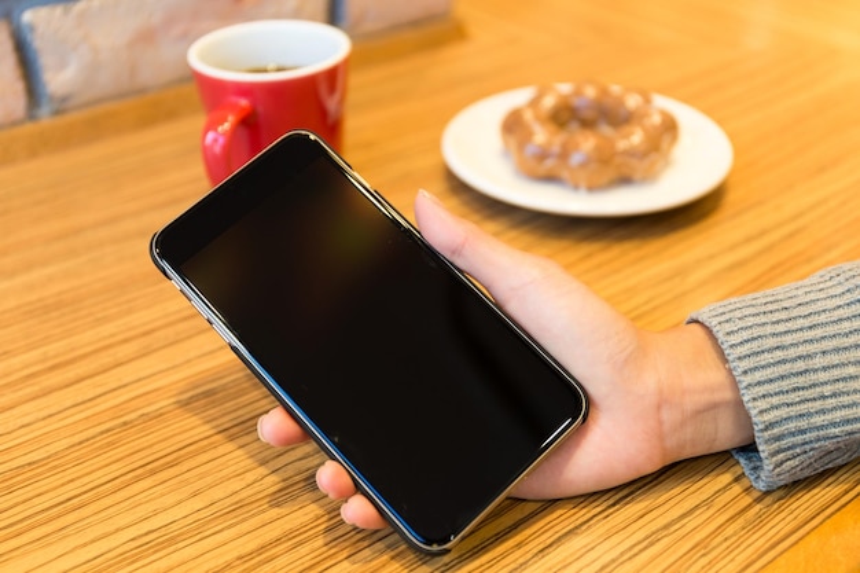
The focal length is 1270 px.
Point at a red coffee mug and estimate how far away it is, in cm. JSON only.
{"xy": [268, 87], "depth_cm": 61.8}
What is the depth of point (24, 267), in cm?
60.3
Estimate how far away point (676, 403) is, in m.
0.50
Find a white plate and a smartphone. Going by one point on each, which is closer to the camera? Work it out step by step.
White plate: at (555, 197), depth ≈ 65.0 cm
Smartphone: at (368, 338), depth ≈ 49.0 cm
Comparison: 49.0 < 65.0
Closer to the camera: smartphone
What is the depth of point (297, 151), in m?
0.51
